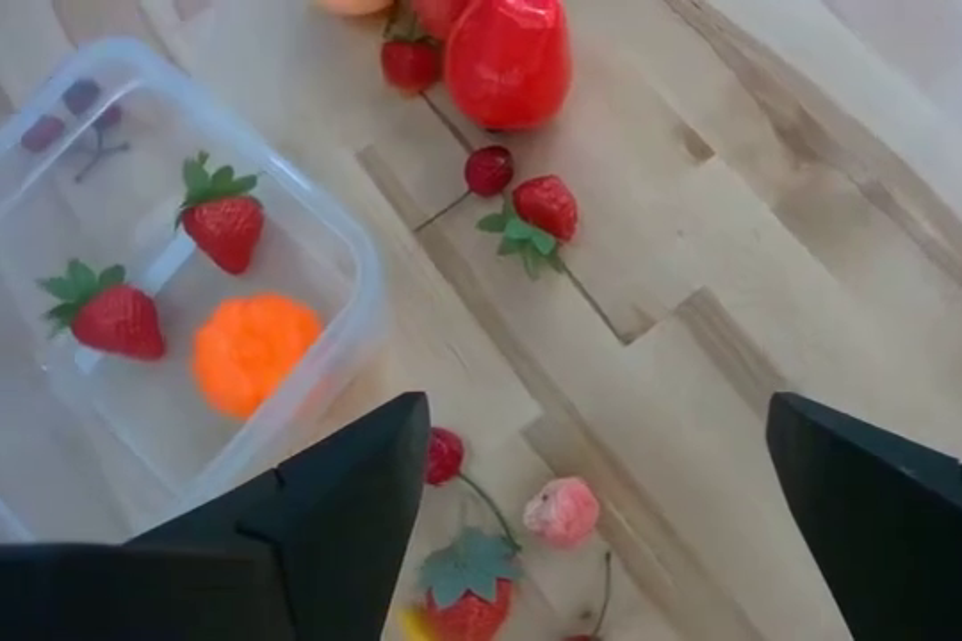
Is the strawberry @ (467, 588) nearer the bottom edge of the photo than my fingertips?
Yes.
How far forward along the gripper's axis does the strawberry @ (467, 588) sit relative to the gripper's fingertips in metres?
0.064 m.
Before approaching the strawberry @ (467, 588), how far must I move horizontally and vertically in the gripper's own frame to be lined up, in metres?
0.044 m left, 0.107 m down.
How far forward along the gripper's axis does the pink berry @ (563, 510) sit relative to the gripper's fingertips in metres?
0.081 m.
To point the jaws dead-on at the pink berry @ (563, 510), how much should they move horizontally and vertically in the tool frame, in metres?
0.009 m left, 0.087 m down.
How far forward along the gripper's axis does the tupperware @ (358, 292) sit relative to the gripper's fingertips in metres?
0.087 m.
